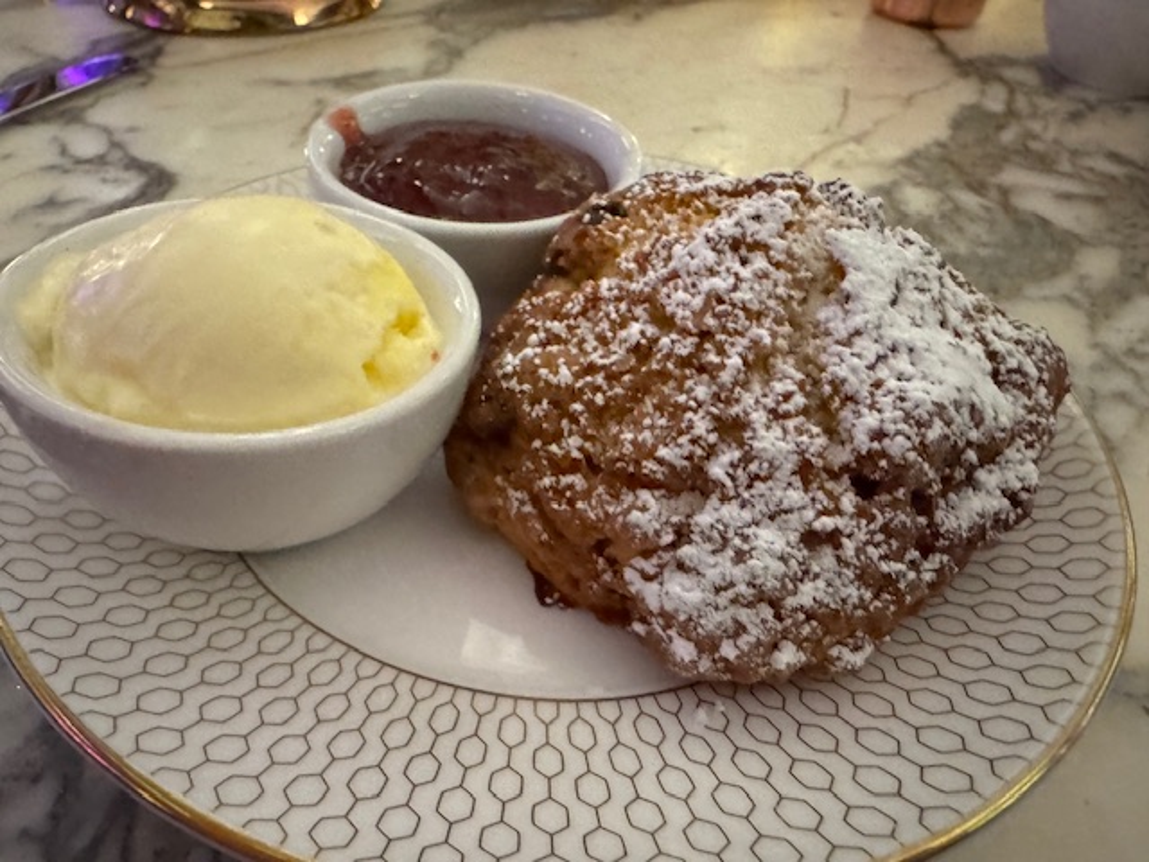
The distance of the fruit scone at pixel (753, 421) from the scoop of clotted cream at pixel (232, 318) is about 7.9 centimeters.
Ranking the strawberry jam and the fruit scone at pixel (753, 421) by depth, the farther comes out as the strawberry jam.
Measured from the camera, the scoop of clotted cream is 24.6 centimeters away.
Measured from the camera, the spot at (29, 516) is 26.2 centimeters away.
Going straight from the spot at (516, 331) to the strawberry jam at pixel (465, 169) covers 5.6 centimeters.
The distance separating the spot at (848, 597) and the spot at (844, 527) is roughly 1.0 centimeters.
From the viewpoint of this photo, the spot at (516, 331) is 27.2 centimeters away.
